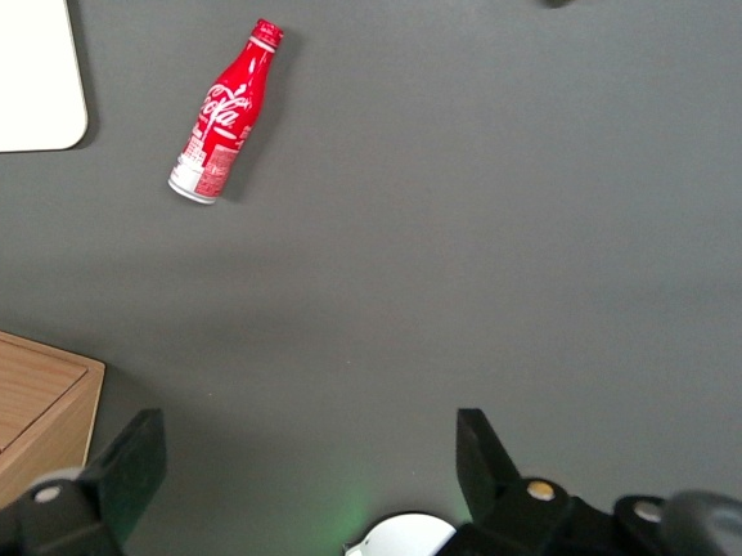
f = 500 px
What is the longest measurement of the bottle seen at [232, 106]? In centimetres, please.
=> 18.5cm
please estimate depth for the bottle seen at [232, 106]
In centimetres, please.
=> 47.0cm
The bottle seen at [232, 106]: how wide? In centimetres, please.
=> 4.9cm
